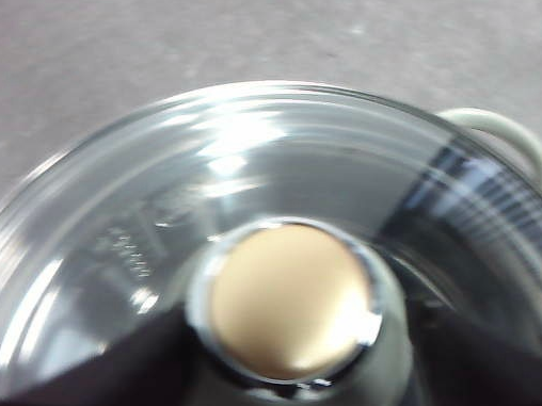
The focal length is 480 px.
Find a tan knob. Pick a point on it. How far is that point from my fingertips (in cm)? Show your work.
Where the fingertips would meet: pixel (308, 306), depth ≈ 13.3 cm
Tan knob: pixel (290, 290), depth ≈ 12.2 cm
Forward = object depth − fingertip depth = 12.2 − 13.3 = -1.1 cm
Right of the fingertips ≈ -0.4 cm
Down from the fingertips ≈ -0.6 cm
Distance = √(forward² + right² + down²) = √((-1.1)² + (-0.4)² + (-0.6)²) = 1.3 cm
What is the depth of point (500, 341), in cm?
10.1
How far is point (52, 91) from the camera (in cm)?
40.4
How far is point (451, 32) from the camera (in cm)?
44.4
